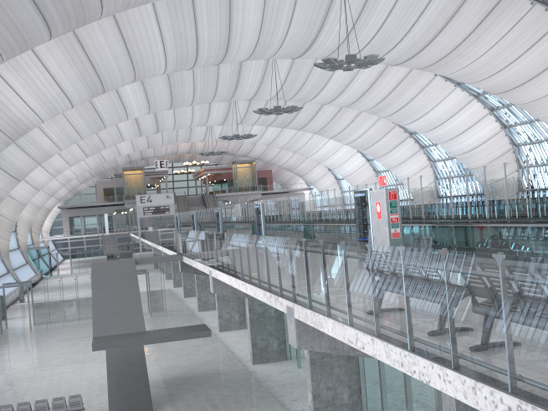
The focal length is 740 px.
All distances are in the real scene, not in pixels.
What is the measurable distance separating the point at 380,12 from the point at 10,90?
21898 millimetres

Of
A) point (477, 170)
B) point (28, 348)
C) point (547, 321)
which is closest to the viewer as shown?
point (547, 321)

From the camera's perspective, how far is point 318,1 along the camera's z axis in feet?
143

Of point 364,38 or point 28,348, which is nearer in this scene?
point 28,348

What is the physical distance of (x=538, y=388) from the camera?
5.08m

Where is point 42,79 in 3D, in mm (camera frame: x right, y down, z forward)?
(-12765, -6979, 41923)

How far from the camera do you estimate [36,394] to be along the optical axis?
29916mm

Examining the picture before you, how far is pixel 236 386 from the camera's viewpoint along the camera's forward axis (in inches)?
1106

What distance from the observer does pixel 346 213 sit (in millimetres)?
29013

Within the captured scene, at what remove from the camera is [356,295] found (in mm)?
8857

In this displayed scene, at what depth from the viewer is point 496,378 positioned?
18.6 feet

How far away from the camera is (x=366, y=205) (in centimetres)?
1871

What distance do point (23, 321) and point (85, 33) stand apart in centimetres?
2381

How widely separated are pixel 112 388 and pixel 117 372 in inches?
43.8

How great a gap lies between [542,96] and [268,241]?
44.0 m

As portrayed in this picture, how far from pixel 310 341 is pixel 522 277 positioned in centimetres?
731

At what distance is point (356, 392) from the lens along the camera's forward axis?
22.8 meters

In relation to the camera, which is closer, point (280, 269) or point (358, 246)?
point (358, 246)

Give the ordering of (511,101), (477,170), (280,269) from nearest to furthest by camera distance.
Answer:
1. (280,269)
2. (477,170)
3. (511,101)

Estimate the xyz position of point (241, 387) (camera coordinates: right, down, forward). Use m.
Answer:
(-1.20, 6.80, 27.76)

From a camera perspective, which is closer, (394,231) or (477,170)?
(394,231)

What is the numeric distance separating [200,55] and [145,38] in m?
4.82

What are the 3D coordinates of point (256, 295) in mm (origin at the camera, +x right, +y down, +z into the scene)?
(-354, 1837, 15269)
